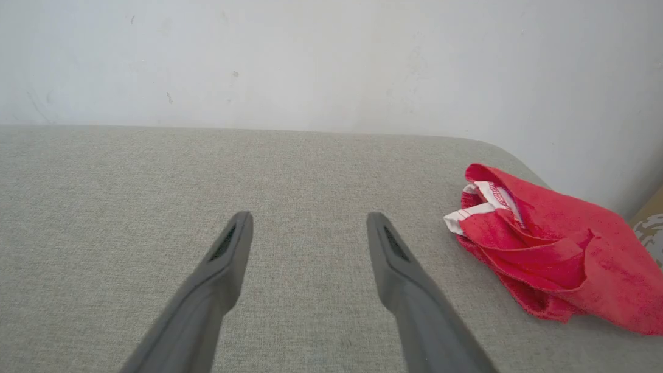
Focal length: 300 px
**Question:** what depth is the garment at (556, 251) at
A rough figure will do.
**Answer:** Roughly 8 inches from the viewpoint.

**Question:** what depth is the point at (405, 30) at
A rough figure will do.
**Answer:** Roughly 19 inches from the viewpoint.

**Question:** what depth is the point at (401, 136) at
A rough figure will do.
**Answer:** Roughly 18 inches from the viewpoint.

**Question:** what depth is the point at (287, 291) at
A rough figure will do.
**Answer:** Roughly 8 inches from the viewpoint.

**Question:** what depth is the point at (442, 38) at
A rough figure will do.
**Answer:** Roughly 19 inches from the viewpoint.

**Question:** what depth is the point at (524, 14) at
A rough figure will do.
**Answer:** Roughly 19 inches from the viewpoint.

